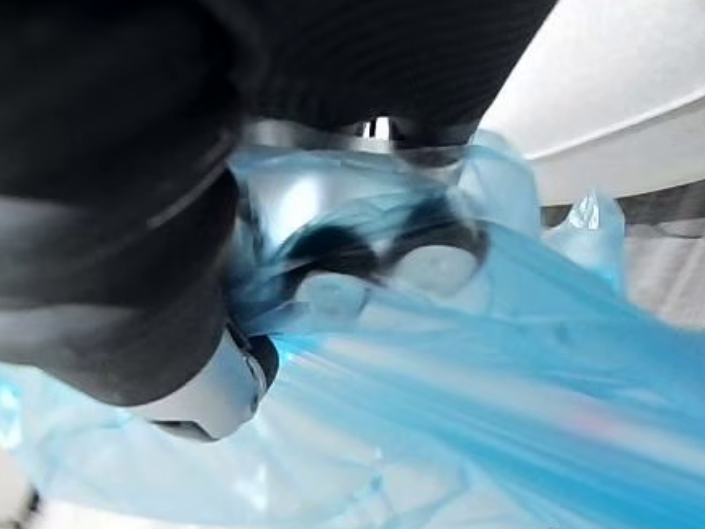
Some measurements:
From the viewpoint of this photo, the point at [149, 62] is 0.047 m away.
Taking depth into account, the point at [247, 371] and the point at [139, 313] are 0.047 m apart.
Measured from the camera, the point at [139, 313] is 0.062 m away.
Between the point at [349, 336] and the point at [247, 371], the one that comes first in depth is the point at [247, 371].
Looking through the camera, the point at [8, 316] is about 0.052 m away.
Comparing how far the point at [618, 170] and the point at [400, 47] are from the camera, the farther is the point at [618, 170].
